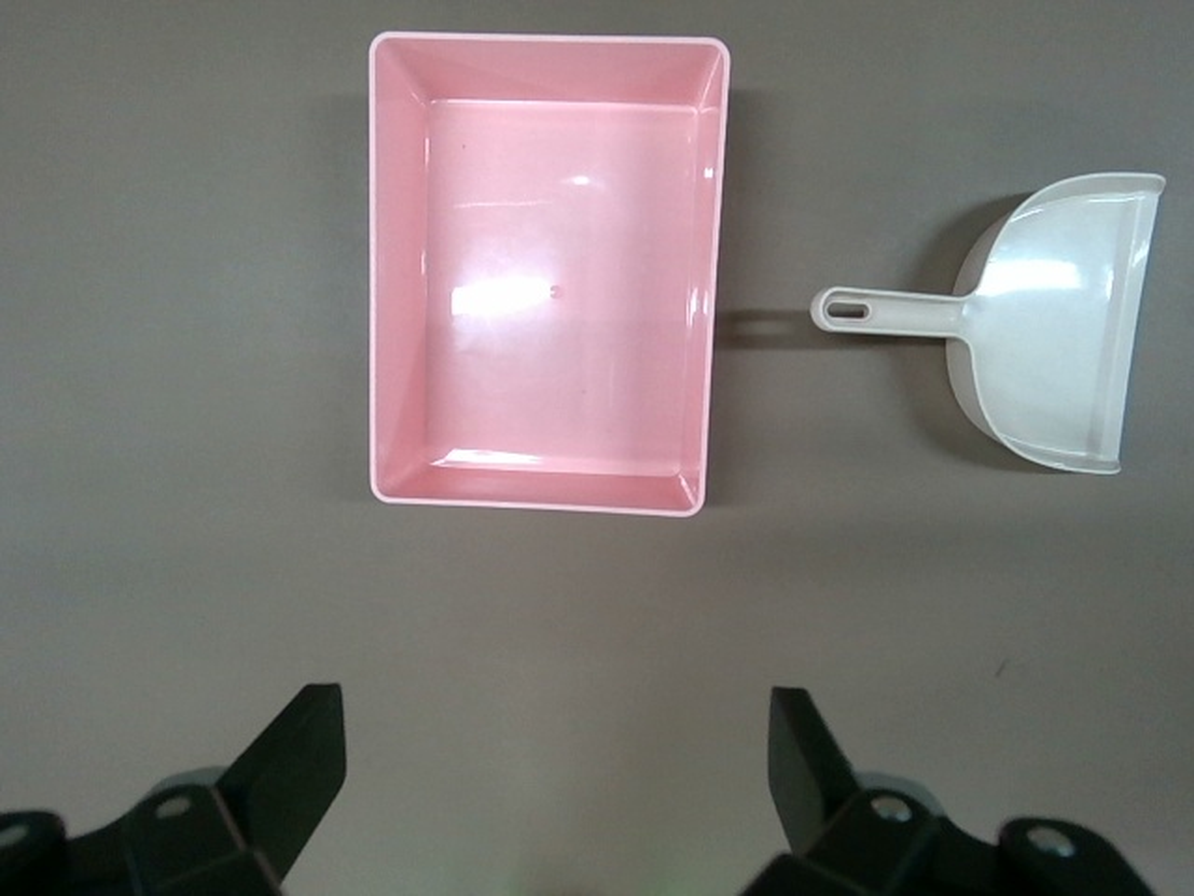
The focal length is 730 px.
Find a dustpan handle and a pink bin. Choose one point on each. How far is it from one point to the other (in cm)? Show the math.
Dustpan handle: pixel (844, 308), depth: about 54.2 cm
Pink bin: pixel (545, 168), depth: about 58.4 cm
Offset in the image plane: about 25.8 cm
Depth offset = 58.4 - 54.2 = 4.2 cm
Total distance = sqrt(offset in the image plane^2 + depth offset^2) = sqrt(25.8^2 + 4.2^2) = 26.1 cm
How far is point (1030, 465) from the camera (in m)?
0.605
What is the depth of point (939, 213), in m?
0.581
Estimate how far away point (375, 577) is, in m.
0.630
